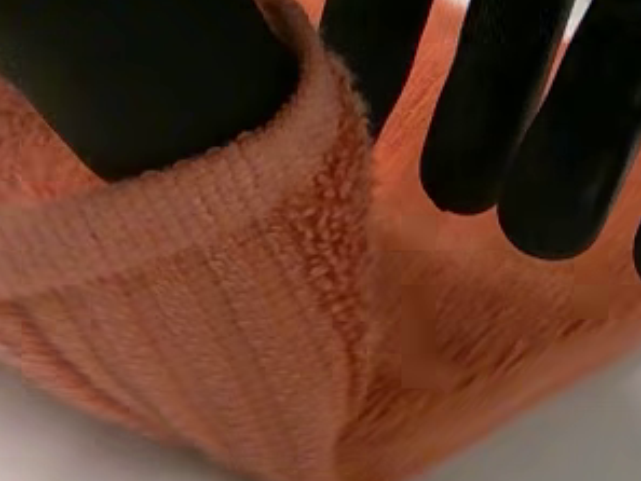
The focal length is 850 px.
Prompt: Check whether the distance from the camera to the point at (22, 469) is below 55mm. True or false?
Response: false

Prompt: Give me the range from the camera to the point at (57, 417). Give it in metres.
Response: 0.137m

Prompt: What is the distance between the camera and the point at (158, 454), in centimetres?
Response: 13.3cm

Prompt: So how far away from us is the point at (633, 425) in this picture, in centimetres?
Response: 15.9cm

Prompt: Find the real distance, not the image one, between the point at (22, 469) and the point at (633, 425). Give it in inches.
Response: 4.3in

